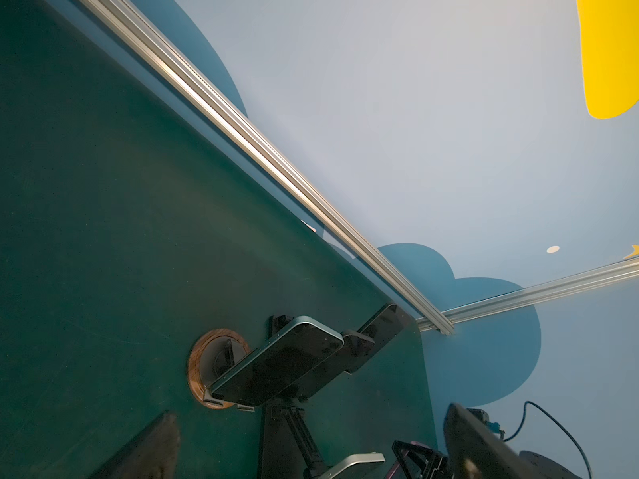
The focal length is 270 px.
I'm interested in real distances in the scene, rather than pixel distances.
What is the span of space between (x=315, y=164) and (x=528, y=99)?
336 millimetres

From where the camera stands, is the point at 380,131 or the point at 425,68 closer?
the point at 425,68

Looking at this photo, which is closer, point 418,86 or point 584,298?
point 418,86

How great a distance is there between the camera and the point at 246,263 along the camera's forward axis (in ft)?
1.435

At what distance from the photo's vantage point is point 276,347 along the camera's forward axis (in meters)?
0.246

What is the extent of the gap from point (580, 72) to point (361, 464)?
21.50 inches

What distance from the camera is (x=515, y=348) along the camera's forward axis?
2.440 feet

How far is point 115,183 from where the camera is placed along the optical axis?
326mm

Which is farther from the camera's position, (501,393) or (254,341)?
(501,393)

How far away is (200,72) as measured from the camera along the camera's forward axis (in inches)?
15.30

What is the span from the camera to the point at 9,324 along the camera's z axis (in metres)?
0.211

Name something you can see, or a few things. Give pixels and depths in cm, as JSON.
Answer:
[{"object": "phone", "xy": [276, 361], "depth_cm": 25.8}, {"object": "round wooden stand", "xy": [197, 365], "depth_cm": 30.3}]

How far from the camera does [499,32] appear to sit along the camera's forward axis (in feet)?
1.219

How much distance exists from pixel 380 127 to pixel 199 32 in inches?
11.47

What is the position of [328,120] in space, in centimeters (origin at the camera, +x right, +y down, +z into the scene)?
(1.4, -18.1, 46.2)

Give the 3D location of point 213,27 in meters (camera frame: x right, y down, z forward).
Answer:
(-0.143, -0.263, 0.379)

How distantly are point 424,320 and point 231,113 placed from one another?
811 mm

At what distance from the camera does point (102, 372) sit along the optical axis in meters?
0.243
